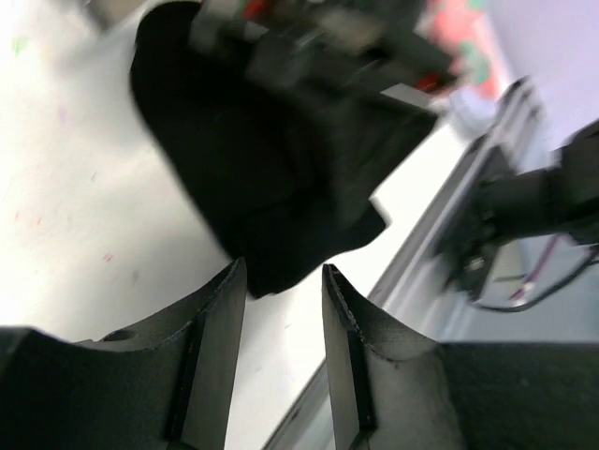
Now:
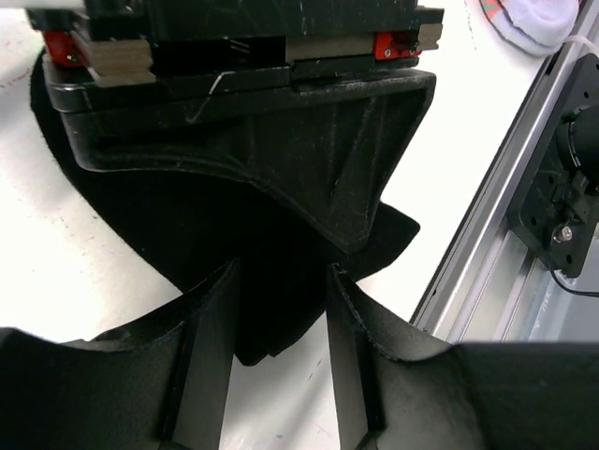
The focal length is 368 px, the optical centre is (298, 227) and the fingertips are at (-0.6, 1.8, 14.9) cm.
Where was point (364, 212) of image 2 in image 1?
[364, 199]
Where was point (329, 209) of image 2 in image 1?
[348, 188]
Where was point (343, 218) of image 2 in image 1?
[352, 199]
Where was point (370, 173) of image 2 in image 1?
[379, 170]
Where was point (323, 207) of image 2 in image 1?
[342, 183]
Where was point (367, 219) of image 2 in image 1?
[363, 205]
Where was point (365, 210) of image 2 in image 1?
[365, 198]
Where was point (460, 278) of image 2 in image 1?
[398, 284]
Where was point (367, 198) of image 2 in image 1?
[370, 188]
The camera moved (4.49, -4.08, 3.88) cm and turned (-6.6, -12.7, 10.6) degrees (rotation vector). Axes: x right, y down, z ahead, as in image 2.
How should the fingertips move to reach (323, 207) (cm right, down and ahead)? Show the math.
Match in image 1: (342, 183)
Lens distortion: small
Corrected for the turn = (342, 183) rotated by (6.6, 12.7, -10.6) degrees = (416, 120)
Parallax in x = 416 - 323 = 93 px
Pixels from centre = 416 - 298 = 118 px
Depth = (focal length * move right - pixels from centre * move ahead) / parallax = (368 * 4.49 - 118 * 3.88) / 93 = (1652.32 - 457.84) / 93 = 1194.48 / 93 = 12.8 cm
Right of the camera = (x - centre x) * depth / focal length = (323 - 298) * 12.8 / 368 = 0.9 cm
Down from the camera = (y - centre y) * depth / focal length = (207 - 227) * 12.8 / 368 = -0.7 cm
Offset = (right, down, depth) - fingertips = (0.9, -0.7, 12.8) - (-0.6, 1.8, 14.9) = (1.5, -2.5, -2.1) cm
Would the fingertips close on that exact spot? no
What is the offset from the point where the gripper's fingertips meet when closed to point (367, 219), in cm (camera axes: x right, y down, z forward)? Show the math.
Match in image 1: (363, 205)
Lens distortion: small
Corrected for the turn = (363, 205) rotated by (6.6, 12.7, -10.6) degrees = (444, 139)
Parallax in y = 139 - 219 = -80 px
Pixels from centre = 139 - 227 = -88 px
Depth = (focal length * move down - pixels from centre * move ahead) / parallax = (368 * (-4.08) - (-88) * 3.88) / (-80) = (-1501.44 - (-341.44)) / (-80) = -1160 / (-80) = 14.5 cm
Right of the camera = (x - centre x) * depth / focal length = (367 - 298) * 14.5 / 368 = 2.7 cm
Down from the camera = (y - centre y) * depth / focal length = (219 - 227) * 14.5 / 368 = -0.3 cm
Offset = (right, down, depth) - fingertips = (2.7, -0.3, 14.5) - (-0.6, 1.8, 14.9) = (3.3, -2.1, -0.4) cm
Would the fingertips close on that exact spot? maybe
